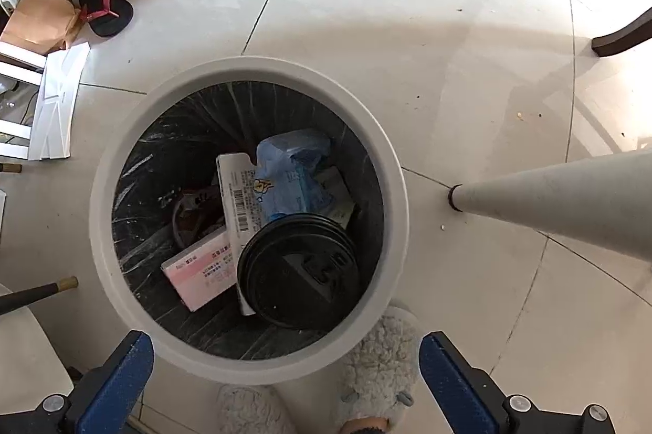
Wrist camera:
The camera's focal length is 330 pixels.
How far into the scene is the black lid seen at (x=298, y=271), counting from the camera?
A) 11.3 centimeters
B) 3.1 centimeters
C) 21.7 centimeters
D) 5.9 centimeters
C) 21.7 centimeters
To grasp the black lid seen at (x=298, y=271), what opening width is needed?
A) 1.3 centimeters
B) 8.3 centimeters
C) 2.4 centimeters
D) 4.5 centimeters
B) 8.3 centimeters
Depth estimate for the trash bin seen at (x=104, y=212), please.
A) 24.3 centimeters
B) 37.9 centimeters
A) 24.3 centimeters
